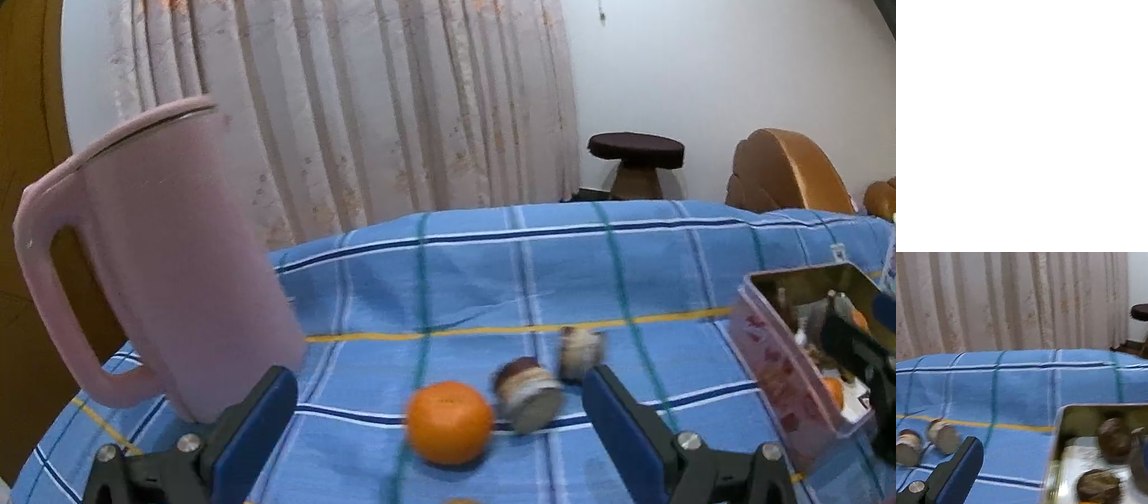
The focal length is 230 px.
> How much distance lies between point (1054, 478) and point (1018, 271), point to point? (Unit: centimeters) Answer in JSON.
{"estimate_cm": 124.1}
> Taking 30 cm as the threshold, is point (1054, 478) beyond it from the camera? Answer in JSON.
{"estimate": false}
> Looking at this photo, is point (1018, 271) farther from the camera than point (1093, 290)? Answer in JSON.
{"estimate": false}
